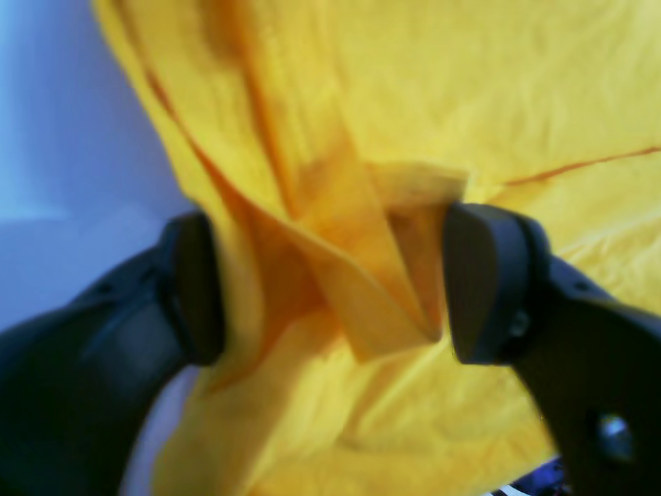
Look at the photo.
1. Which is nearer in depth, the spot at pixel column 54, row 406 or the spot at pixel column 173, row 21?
The spot at pixel column 54, row 406.
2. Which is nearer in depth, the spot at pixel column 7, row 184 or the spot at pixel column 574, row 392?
The spot at pixel column 574, row 392.
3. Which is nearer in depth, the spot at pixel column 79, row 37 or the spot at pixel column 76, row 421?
The spot at pixel column 76, row 421.
